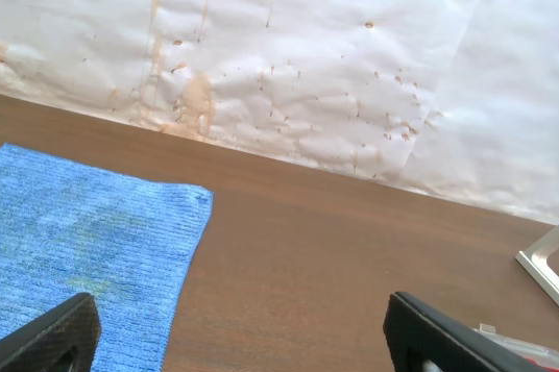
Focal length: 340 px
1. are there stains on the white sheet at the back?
yes, brownish ones
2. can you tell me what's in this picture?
a ribbed blue cloth lies on a brown surface in front of a stained white sheet, with dark gripper fingers at the bottom and part of a metallic object at the right edge.
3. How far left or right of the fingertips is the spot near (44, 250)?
Left: 19.0 cm
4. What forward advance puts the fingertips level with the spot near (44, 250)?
17.5 cm
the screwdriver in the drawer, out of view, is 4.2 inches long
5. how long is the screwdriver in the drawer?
4.2 inches
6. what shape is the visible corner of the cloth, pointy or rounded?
slightly rounded
